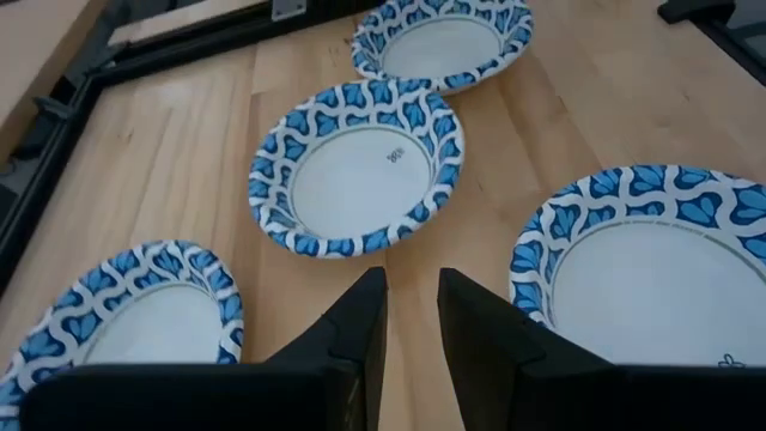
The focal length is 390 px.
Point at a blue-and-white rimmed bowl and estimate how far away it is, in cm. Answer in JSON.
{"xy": [357, 162], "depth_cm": 36.1}
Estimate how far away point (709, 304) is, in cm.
23.6
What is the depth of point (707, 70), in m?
0.34
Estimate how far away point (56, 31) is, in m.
0.65
